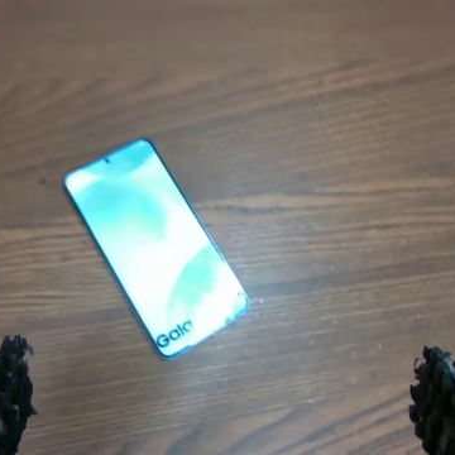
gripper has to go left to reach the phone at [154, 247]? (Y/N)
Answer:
Y
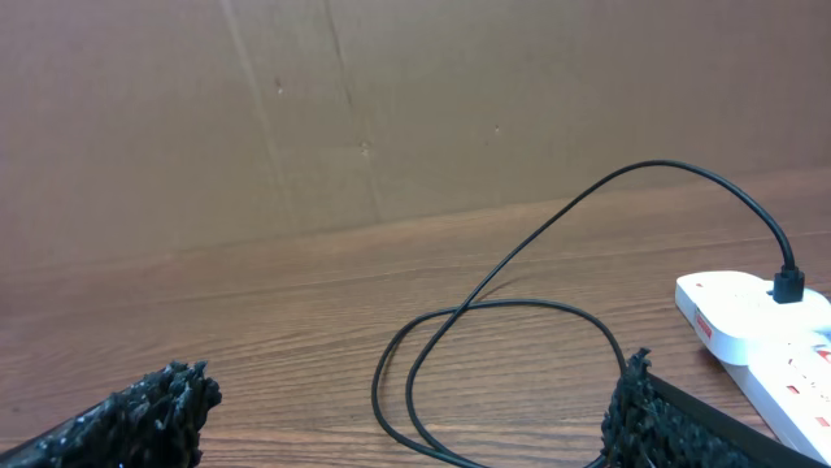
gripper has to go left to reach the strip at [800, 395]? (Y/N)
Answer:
N
